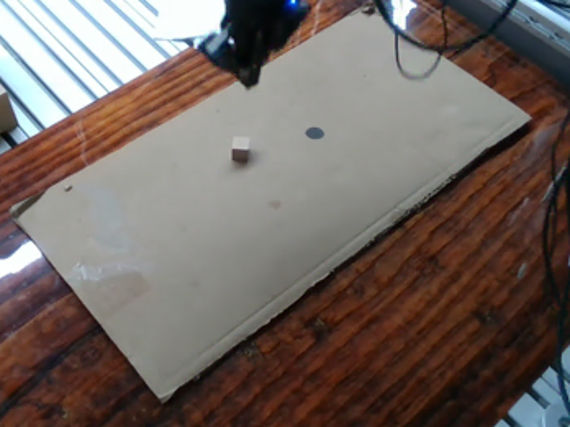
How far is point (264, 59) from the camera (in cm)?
76.1
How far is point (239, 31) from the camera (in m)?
0.694
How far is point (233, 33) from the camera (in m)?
0.691
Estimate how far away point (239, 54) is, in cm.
75.3
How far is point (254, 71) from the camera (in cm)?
76.9
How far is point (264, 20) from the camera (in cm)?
66.9
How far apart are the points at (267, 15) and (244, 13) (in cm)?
2.1
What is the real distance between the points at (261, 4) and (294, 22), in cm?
10.3
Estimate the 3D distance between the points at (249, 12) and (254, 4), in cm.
1.2
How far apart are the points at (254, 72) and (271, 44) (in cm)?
4.4
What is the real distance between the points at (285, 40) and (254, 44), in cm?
5.4
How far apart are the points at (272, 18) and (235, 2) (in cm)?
3.6
